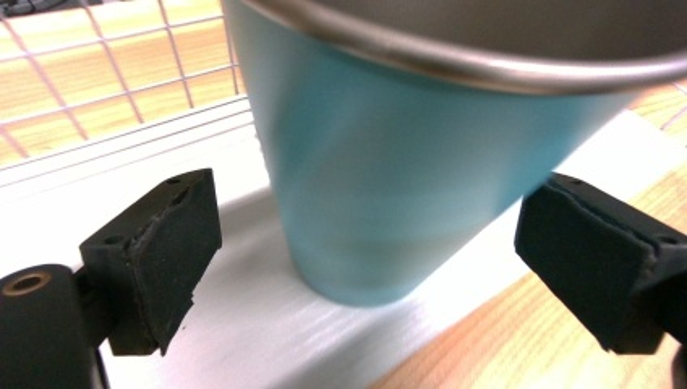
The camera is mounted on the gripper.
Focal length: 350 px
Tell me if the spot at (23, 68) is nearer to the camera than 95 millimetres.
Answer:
No
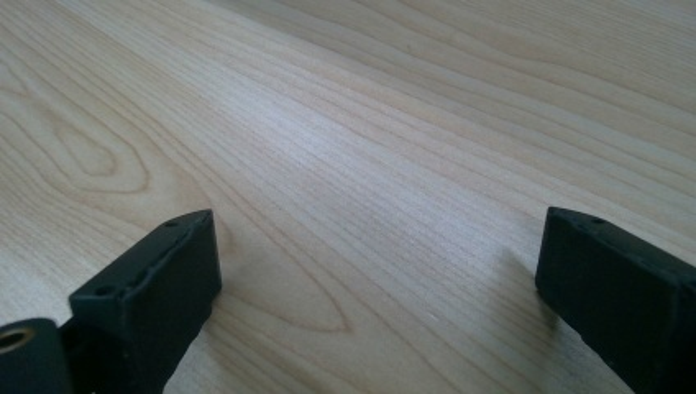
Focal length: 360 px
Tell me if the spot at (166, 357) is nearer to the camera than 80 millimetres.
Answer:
Yes
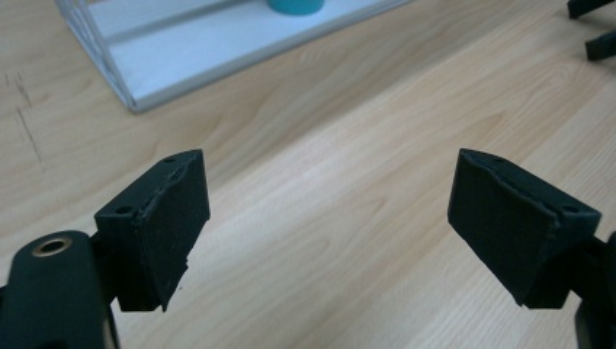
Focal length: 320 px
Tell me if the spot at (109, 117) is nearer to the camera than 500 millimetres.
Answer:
Yes
